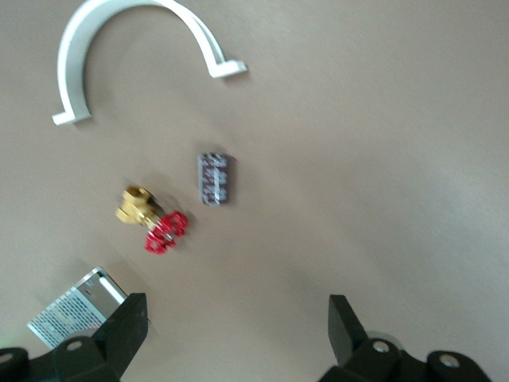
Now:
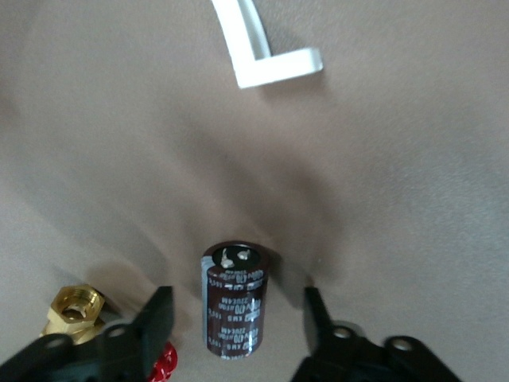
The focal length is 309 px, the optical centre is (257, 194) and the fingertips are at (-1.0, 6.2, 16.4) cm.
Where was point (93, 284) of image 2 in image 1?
[143, 186]
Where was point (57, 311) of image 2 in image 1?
[129, 192]
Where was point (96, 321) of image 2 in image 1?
[147, 201]
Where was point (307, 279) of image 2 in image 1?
[250, 171]
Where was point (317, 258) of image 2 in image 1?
[252, 158]
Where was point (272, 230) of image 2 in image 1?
[231, 145]
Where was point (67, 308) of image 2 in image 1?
[134, 190]
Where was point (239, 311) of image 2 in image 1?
[216, 177]
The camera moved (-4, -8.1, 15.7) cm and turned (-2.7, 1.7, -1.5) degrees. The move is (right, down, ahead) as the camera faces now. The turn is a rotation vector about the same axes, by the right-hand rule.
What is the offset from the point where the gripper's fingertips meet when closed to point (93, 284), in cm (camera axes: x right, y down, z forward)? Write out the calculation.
In image 1: (143, 186)
Lens distortion: small
With the camera's turn undone = (143, 186) rotated by (2.7, -1.7, 1.5) degrees = (133, 168)
Parallax in y = 168 - 284 = -116 px
Pixels from centre = 168 - 194 = -26 px
Depth = (focal length * move down - pixels from centre * move ahead) / parallax = (309 * (-8.1) - (-26) * 15.7) / (-116) = (-2502.9 - (-408.2)) / (-116) = -2094.7 / (-116) = 18.1 cm
Right of the camera = (x - centre x) * depth / focal length = (93 - 257) * 18.1 / 309 = -9.6 cm
Down from the camera = (y - centre y) * depth / focal length = (284 - 194) * 18.1 / 309 = 5.3 cm
From the fingertips = (right, down, depth) - fingertips = (-9.6, 5.3, 18.1) - (-1.0, 6.2, 16.4) = (-8.6, -0.9, 1.7) cm
If I closed now, would that point be between the fingertips? no
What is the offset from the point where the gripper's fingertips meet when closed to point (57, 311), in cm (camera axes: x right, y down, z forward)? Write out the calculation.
In image 1: (129, 192)
Lens distortion: small
With the camera's turn undone = (129, 192) rotated by (2.7, -1.7, 1.5) degrees = (118, 174)
Parallax in y = 174 - 311 = -137 px
Pixels from centre = 174 - 194 = -20 px
Depth = (focal length * move down - pixels from centre * move ahead) / parallax = (309 * (-8.1) - (-20) * 15.7) / (-137) = (-2502.9 - (-314)) / (-137) = -2188.9 / (-137) = 16.0 cm
Right of the camera = (x - centre x) * depth / focal length = (57 - 257) * 16.0 / 309 = -10.4 cm
Down from the camera = (y - centre y) * depth / focal length = (311 - 194) * 16.0 / 309 = 6.1 cm
From the fingertips = (right, down, depth) - fingertips = (-10.4, 6.1, 16.0) - (-1.0, 6.2, 16.4) = (-9.4, -0.1, -0.4) cm
If I closed now, would that point be between the fingertips? no
